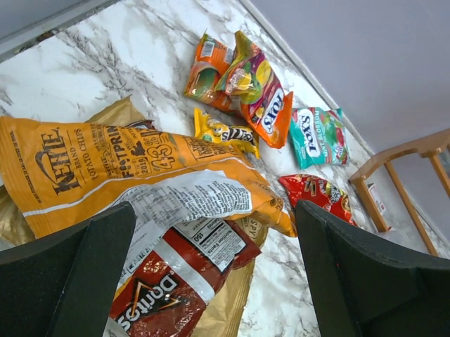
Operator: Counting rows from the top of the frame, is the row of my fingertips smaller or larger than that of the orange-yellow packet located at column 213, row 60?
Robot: larger
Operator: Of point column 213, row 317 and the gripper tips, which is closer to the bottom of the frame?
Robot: point column 213, row 317
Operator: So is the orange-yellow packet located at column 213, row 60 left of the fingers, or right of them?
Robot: left
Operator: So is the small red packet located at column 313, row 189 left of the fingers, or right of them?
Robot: right
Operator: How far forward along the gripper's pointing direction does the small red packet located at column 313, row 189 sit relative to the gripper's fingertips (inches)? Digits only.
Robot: 7.6
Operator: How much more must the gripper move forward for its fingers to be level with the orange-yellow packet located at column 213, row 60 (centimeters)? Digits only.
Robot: 33.6
